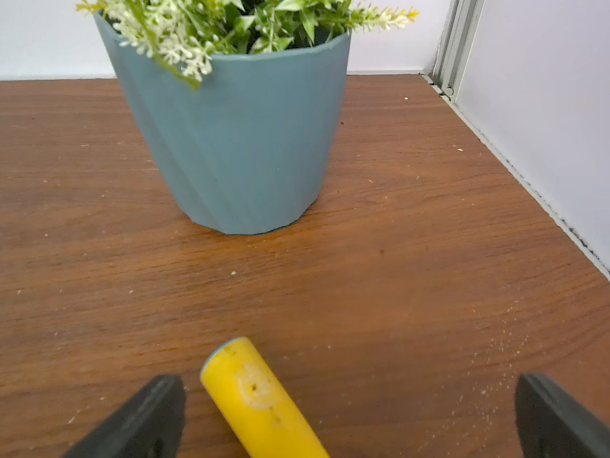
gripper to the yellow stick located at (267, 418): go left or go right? Left
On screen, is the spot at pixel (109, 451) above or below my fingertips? Below
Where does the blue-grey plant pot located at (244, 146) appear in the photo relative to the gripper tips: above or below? Above
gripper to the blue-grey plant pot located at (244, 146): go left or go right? Left
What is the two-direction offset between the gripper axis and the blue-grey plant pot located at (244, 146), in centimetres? 4.8 cm left and 2.3 cm up
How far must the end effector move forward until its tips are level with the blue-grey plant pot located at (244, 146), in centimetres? 11.6 cm
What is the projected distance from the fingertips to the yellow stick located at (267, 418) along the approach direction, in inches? 1.1 in
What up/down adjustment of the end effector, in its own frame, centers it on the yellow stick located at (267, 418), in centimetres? 5.3 cm down
